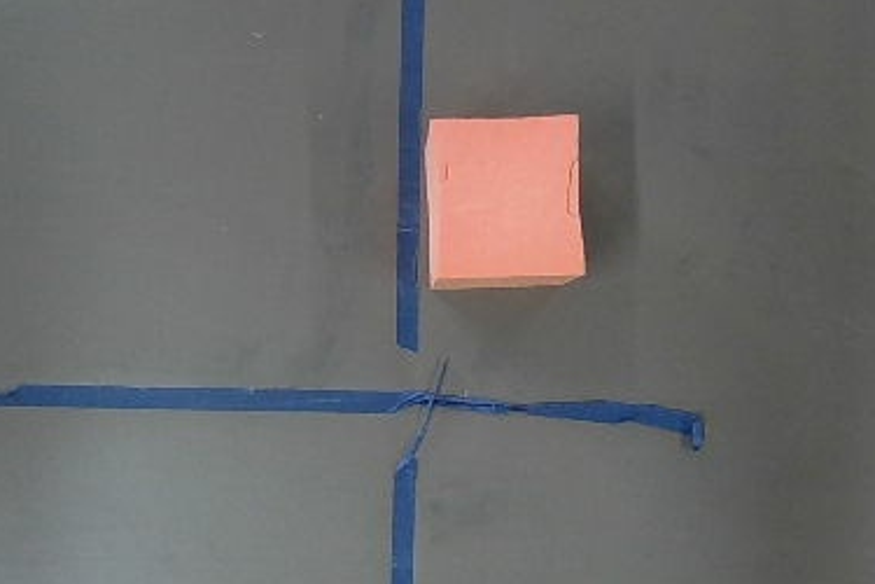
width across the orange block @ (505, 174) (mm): 58
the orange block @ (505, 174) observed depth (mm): 427
